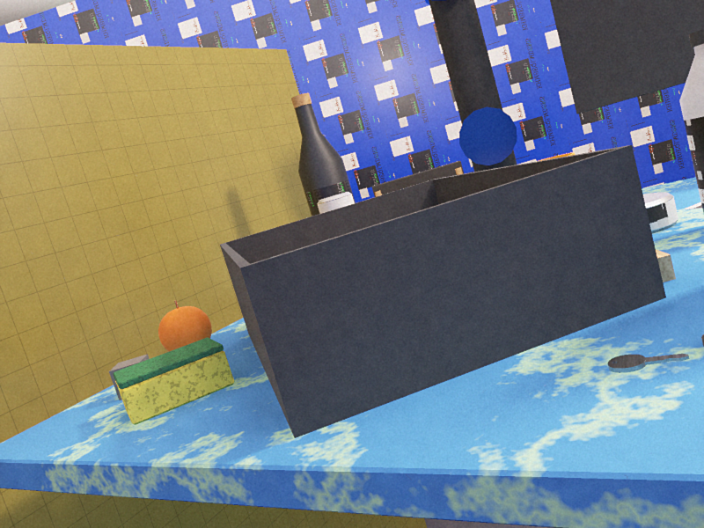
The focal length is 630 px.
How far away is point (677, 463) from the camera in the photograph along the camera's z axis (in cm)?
27.2

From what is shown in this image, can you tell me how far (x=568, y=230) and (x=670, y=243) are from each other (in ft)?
0.809

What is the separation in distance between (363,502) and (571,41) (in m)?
0.780

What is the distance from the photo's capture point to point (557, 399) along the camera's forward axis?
36.7 centimetres

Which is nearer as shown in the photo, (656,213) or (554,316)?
(554,316)

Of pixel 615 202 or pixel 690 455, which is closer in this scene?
pixel 690 455

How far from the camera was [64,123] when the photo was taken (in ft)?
2.894

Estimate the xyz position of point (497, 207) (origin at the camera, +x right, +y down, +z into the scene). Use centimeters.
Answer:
(10.3, -4.0, 44.6)

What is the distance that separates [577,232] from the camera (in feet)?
1.517

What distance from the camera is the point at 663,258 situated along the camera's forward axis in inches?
20.49

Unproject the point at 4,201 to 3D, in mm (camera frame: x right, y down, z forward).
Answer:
(-437, -79, 795)

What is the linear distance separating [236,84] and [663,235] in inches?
32.03

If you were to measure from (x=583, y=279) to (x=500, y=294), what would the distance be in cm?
6.7

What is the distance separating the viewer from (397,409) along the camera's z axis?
420mm

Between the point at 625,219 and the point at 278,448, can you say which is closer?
the point at 278,448

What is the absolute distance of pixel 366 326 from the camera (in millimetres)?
429

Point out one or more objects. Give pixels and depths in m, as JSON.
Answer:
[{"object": "sponge", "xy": [173, 379], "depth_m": 0.571}, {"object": "key", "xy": [640, 362], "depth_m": 0.376}]

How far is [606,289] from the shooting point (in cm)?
47.1
